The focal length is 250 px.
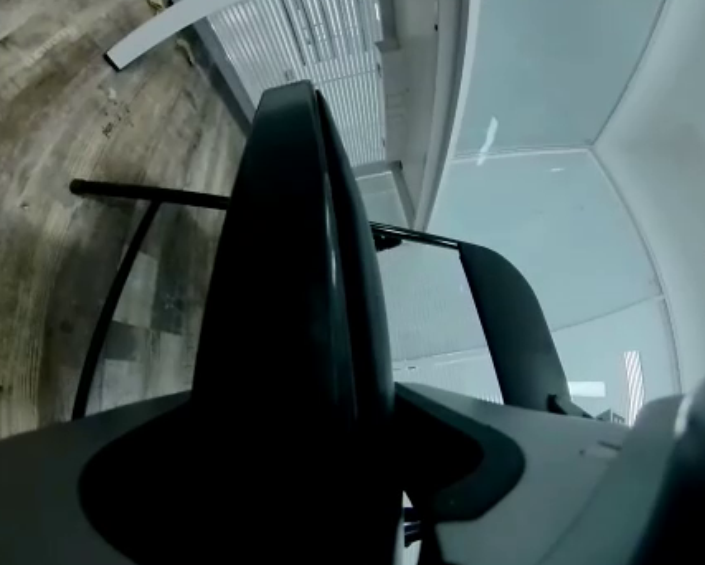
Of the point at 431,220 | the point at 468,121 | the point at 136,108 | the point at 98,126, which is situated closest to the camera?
the point at 98,126

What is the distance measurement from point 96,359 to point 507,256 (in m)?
1.655

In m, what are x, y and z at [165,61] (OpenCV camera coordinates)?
(-0.495, -0.633, 0.429)

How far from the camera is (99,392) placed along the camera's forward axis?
0.257 metres

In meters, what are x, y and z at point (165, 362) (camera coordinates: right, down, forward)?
(-0.381, 0.176, 0.420)

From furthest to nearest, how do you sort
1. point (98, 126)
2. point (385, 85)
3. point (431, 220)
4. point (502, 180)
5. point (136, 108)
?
point (502, 180), point (431, 220), point (385, 85), point (136, 108), point (98, 126)

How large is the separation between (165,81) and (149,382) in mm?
771

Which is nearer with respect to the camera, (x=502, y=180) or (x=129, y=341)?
(x=129, y=341)

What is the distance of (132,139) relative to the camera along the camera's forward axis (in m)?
0.356

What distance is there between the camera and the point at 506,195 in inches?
56.22

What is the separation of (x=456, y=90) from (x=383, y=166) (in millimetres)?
1019

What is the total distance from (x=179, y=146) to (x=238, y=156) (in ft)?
1.298

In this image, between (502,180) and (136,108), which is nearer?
(136,108)

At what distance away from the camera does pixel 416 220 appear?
110.5cm

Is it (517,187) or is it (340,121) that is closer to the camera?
(340,121)

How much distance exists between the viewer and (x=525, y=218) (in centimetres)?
136.7

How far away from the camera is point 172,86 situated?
1.544 ft

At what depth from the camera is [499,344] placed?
42.1 centimetres

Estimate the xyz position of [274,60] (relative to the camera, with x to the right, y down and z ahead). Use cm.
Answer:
(-28.9, -95.6, 80.9)

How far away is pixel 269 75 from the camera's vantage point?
871 mm

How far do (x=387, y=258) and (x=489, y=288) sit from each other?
3.008 ft

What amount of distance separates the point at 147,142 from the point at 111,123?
0.107 meters

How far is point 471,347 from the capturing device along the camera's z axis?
1194mm
